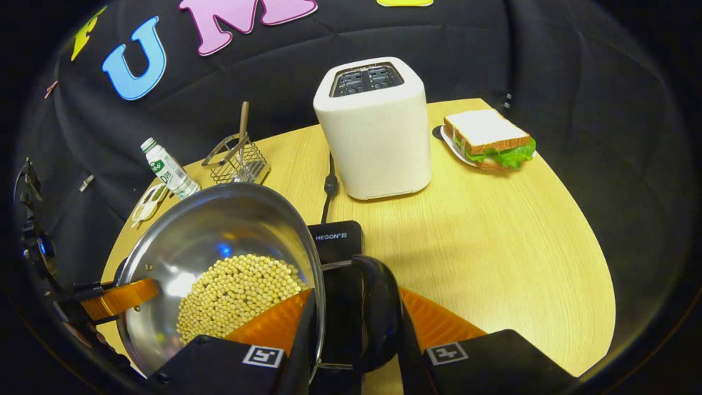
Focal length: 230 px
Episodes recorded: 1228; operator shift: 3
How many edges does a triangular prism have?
A triangular prism has nine edges.
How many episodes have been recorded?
1228 episodes have been recorded.
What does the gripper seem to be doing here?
Handling a pot of round, pale yellow pieces
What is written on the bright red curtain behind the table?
The curtain is black, not red; colorful letters are on it.
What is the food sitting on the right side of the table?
A sandwich
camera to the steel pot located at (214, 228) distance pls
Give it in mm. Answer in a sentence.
Looking through the camera, the steel pot located at (214, 228) is about 220 mm away.
